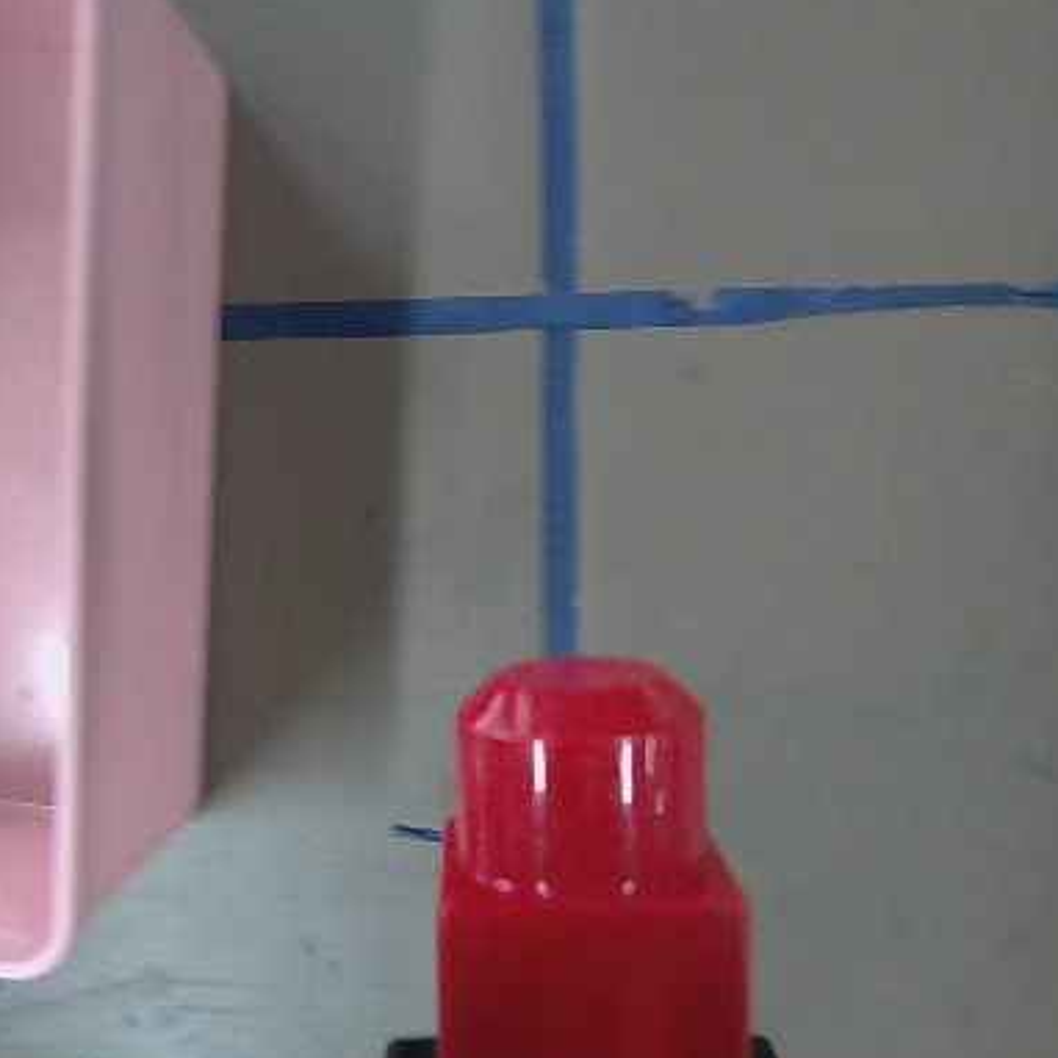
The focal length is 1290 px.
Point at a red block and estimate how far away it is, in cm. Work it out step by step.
Position in the image: (591, 898)
Opposite edges: (441, 958), (749, 958)
Span in pixels = 749 − 441 = 308 px
Real span ≈ 3.2 cm
Distance from the camera = focal length × real span ÷ span in pixels = 1290 × 3.2 ÷ 308 = 13.4 cm
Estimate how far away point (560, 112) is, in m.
0.35
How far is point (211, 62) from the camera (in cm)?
34.9
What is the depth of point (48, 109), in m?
0.37
